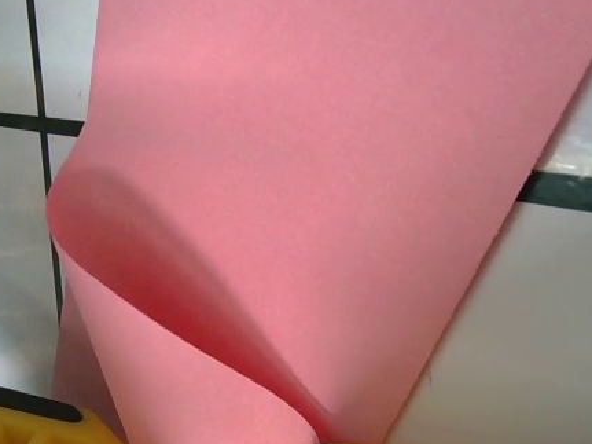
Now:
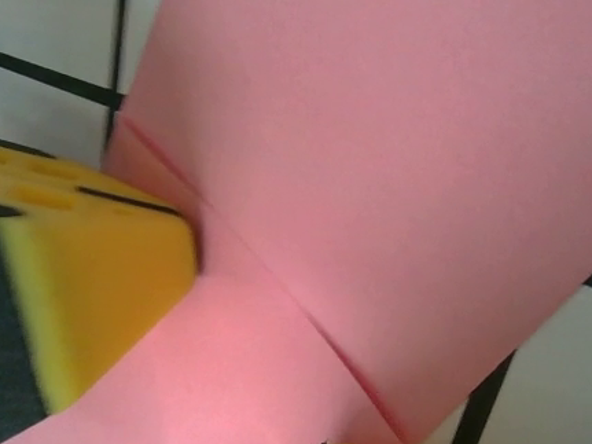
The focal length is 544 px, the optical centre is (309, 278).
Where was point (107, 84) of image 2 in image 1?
[37, 112]
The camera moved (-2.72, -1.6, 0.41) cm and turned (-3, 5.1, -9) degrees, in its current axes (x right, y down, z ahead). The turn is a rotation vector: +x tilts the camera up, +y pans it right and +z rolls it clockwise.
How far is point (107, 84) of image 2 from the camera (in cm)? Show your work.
Match in image 1: (37, 112)
Lens distortion: small
Without the rotation = (37, 112) rotated by (3, -5.1, 9) degrees = (2, 24)
Shift in x = 2 − 107 = -105 px
Pixels from centre = 2 − 309 = -307 px
Depth = (focal length × move right − pixels from centre × move ahead) ÷ shift = (544 × (-2.72) − (-307) × 0.41) ÷ (-105) = (-1479.68 − (-125.87)) ÷ (-105) = -1353.81 ÷ (-105) = 12.9 cm
